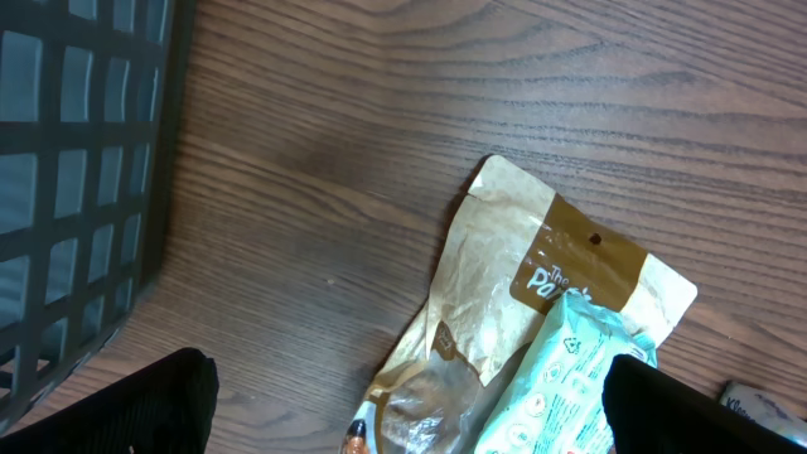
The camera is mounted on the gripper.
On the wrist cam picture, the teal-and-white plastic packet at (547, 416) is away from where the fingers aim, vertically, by 111 millimetres down.
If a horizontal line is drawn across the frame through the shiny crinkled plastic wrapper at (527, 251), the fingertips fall below it.
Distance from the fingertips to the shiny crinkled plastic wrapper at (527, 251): 143 millimetres.
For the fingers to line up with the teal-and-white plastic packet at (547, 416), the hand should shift 76 millimetres right.
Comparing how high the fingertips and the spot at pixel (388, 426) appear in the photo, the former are higher.
